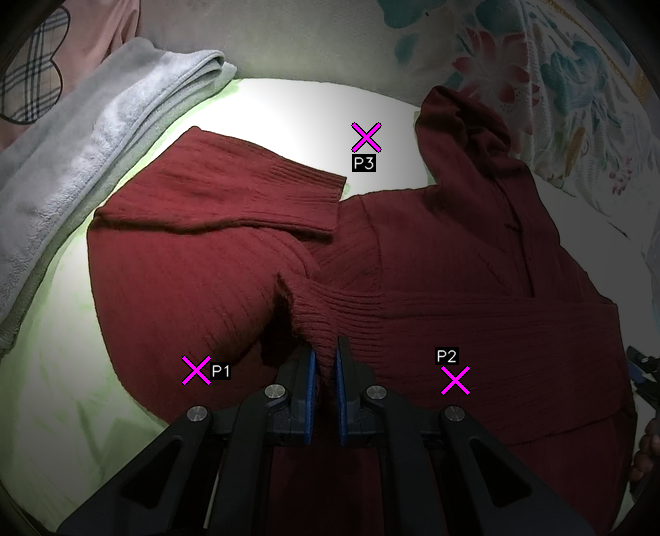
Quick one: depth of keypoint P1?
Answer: 10.1 cm
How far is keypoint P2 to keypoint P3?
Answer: 25.0 cm
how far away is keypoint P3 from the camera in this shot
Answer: 25.0 cm
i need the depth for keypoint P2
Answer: 12.8 cm
